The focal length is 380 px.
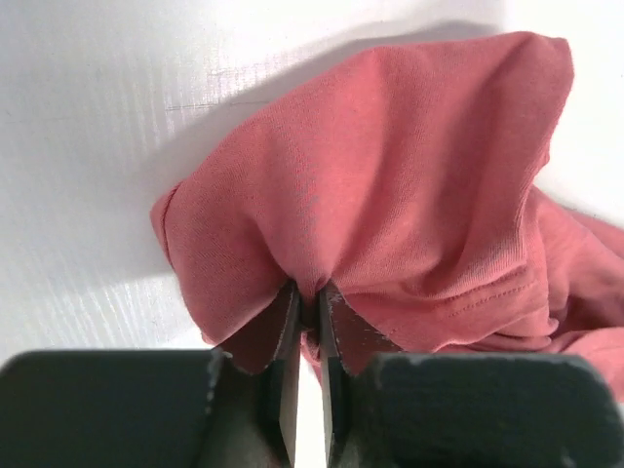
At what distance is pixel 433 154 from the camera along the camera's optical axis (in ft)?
0.496

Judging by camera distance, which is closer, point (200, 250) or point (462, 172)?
point (200, 250)

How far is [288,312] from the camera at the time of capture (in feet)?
0.335

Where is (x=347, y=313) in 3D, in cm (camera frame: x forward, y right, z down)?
(10.2, 0.9, 1.9)

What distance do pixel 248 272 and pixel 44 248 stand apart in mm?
70

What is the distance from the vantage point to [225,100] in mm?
135

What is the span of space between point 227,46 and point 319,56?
34 mm

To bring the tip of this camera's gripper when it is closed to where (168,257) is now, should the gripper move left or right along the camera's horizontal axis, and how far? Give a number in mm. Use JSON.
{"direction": "left", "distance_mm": 52}

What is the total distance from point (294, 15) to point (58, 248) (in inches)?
4.58

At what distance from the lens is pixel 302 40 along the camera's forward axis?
5.43 inches

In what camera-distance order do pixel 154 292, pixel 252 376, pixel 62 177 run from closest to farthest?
pixel 252 376
pixel 62 177
pixel 154 292

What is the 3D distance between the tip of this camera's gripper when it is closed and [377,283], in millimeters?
31

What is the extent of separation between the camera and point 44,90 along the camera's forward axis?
4.49 inches

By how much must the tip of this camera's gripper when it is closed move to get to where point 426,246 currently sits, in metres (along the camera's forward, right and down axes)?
(0.012, 0.049, -0.015)

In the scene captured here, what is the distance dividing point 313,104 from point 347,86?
15 millimetres

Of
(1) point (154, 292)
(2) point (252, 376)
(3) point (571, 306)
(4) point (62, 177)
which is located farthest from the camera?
(3) point (571, 306)

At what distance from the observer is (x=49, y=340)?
0.143m

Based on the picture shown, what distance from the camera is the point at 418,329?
0.550 ft

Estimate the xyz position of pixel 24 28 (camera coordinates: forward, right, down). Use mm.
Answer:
(107, -82, -60)

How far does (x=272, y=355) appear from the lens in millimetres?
73

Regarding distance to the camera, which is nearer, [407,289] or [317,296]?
[317,296]

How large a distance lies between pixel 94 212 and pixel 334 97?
9.3cm

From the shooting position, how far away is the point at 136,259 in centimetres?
14.5

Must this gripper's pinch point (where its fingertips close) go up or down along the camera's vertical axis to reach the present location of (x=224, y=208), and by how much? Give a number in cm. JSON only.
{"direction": "up", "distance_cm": 2.8}

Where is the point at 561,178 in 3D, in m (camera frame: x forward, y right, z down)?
(0.225, 0.147, -0.036)

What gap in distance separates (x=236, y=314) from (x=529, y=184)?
123mm

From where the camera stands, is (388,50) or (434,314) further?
(434,314)
